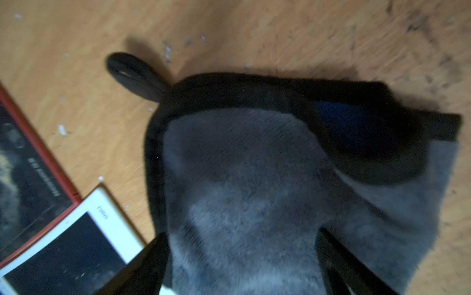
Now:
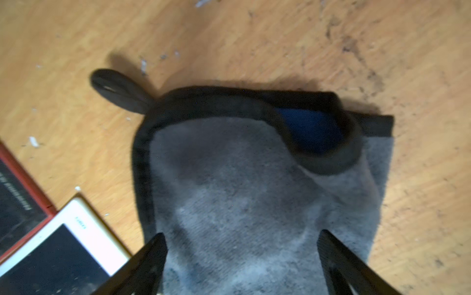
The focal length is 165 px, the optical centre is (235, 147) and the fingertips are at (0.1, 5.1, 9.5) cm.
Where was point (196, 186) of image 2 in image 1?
[210, 183]
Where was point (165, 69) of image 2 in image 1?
[190, 56]
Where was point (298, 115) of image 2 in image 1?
[338, 109]
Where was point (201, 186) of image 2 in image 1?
[215, 184]
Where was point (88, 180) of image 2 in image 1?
[110, 171]
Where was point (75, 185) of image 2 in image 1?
[98, 175]
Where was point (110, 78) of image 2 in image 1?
[127, 62]
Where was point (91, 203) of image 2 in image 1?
[113, 194]
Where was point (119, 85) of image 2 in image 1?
[135, 70]
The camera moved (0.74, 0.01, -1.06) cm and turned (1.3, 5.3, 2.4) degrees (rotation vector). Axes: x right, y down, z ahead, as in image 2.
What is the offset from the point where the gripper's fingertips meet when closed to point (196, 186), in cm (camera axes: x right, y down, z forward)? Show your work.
Same point in image 1: (210, 183)
Lens distortion: small
Corrected for the turn = (210, 183) rotated by (-1.3, -5.3, -2.4) degrees = (196, 189)
Parallax in y = 189 - 186 = 3 px, too small to triangulate
Estimated depth ≈ 10.7 cm
Right of the camera ≈ -2.5 cm
Down from the camera ≈ 2.3 cm
From the fingertips = (right, down, depth) - fingertips = (-2.5, 2.3, 10.7) - (0.1, 5.1, 9.5) = (-2.6, -2.8, 1.2) cm
Is that point where the fingertips would close? no
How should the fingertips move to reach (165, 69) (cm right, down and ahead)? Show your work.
Same point in image 1: (190, 56)
Lens distortion: small
Corrected for the turn = (190, 56) rotated by (-1.3, -5.3, -2.4) degrees = (170, 60)
Parallax in y = 60 - 69 = -9 px, too small to triangulate
Estimated depth ≈ 10.3 cm
Right of the camera ≈ -4.4 cm
Down from the camera ≈ -4.5 cm
From the fingertips = (right, down, depth) - fingertips = (-4.4, -4.5, 10.3) - (0.1, 5.1, 9.5) = (-4.5, -9.6, 0.8) cm
Is that point where the fingertips would close? no
